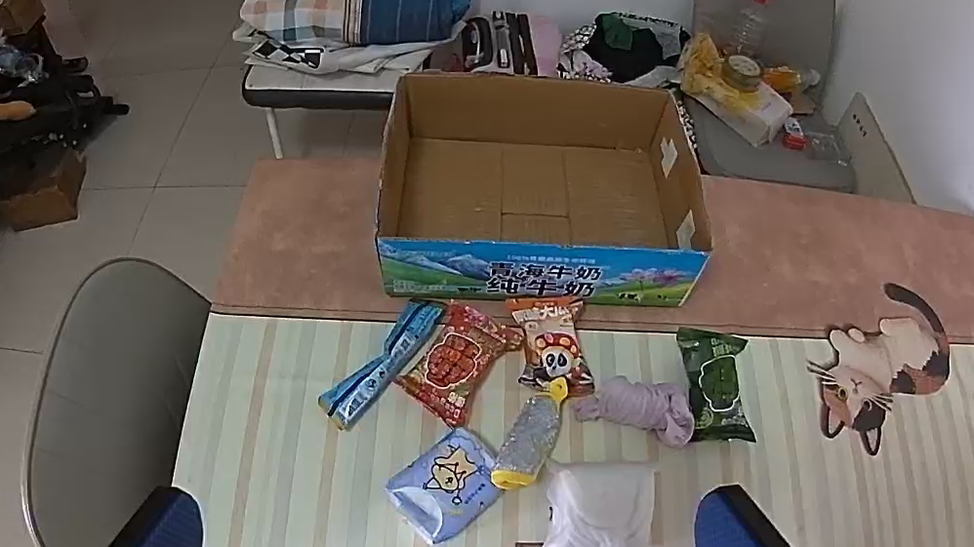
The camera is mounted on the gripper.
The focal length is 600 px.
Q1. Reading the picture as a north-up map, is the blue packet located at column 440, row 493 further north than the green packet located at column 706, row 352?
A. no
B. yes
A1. A

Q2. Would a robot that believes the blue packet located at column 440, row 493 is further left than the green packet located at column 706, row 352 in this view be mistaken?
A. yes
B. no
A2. B

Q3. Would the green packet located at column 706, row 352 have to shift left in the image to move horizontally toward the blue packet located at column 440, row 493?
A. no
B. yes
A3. B

